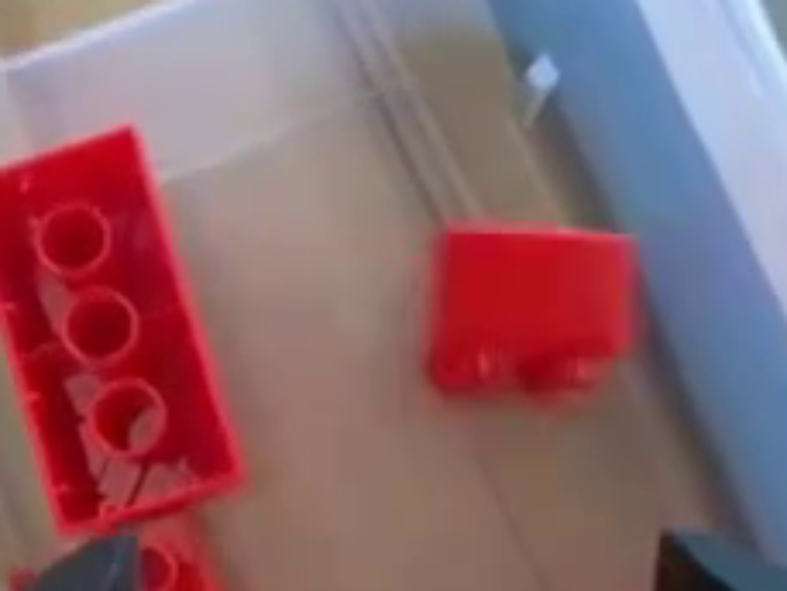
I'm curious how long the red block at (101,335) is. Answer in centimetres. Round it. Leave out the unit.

6

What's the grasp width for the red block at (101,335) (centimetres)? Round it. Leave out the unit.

3

